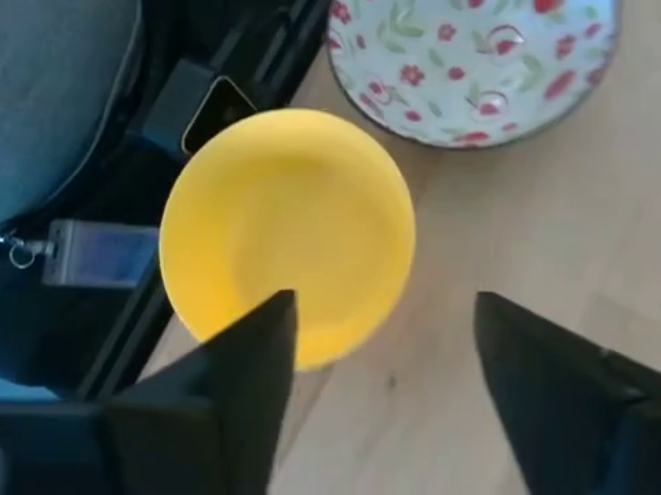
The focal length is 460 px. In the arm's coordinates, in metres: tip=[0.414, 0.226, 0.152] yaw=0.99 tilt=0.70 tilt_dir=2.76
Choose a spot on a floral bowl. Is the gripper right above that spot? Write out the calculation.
Floral bowl: at (475, 62)
Where the gripper would land: (405, 369)
Gap right in the image ~ 0.046 m
Gap up in the image ~ 0.157 m
Image right, in the arm's axes = (cos(yaw), sin(yaw)) = (cos(0.99), sin(0.99)) = (0.549, 0.836)
Image up, in the arm's axes = (-sin(yaw), cos(yaw)) = (-0.836, 0.549)
Move = gap right * image right + gap up * image up = 0.046 * (0.549, 0.836) + 0.157 * (-0.836, 0.549) = (-0.106, 0.125) m
New position = tip + move = (0.414, 0.226) + (-0.106, 0.125) = (0.308, 0.351) m
Length of the move = sqrt((-0.106)**2 + 0.125**2) = 0.164 m
Lined up (within 0.02 m)? 0.164 >= 0.02, so no
